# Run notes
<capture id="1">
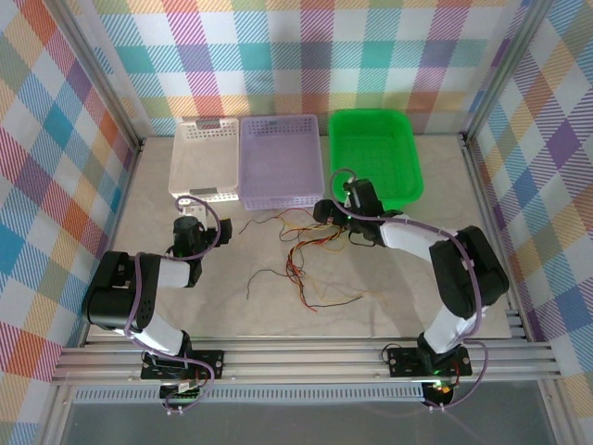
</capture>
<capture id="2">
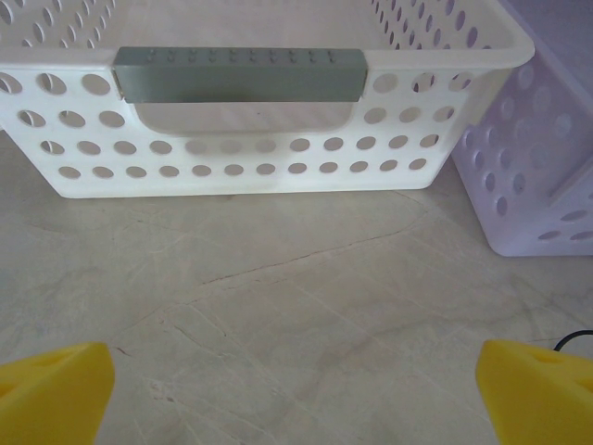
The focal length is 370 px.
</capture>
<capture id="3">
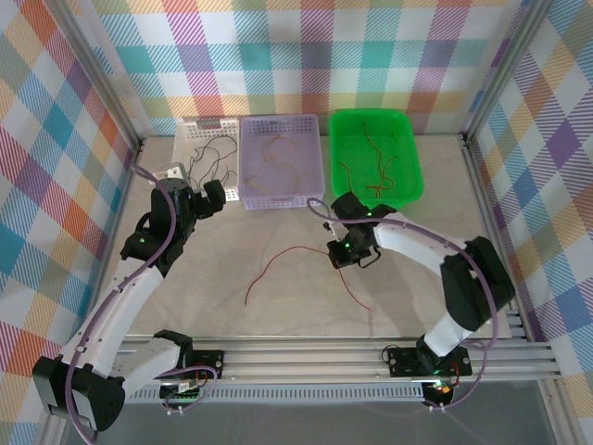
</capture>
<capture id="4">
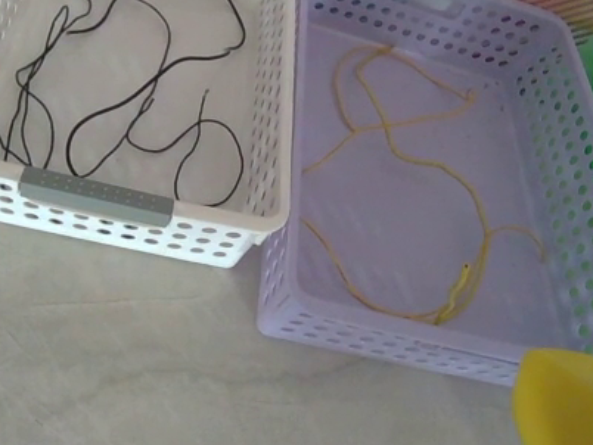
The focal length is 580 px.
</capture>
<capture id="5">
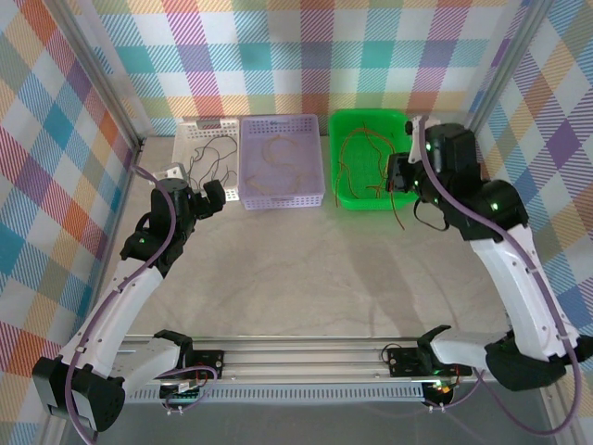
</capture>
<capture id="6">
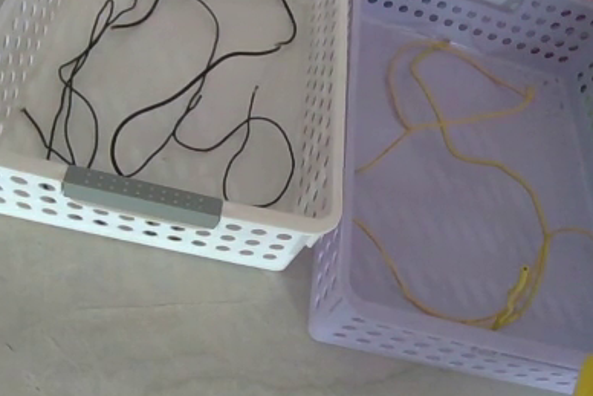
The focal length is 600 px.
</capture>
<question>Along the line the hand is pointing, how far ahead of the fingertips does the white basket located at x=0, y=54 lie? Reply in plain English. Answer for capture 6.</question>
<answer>The remaining forward travel before the fingers are even with the white basket located at x=0, y=54 is 26.6 centimeters.</answer>
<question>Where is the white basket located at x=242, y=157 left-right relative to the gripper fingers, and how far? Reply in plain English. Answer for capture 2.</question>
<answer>The lateral offset of the white basket located at x=242, y=157 from the gripper fingertips is 2.2 centimeters left.</answer>
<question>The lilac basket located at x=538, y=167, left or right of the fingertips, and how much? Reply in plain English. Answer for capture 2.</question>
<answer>The horizontal offset in the image from the tool tip to the lilac basket located at x=538, y=167 is 8.8 centimeters right.</answer>
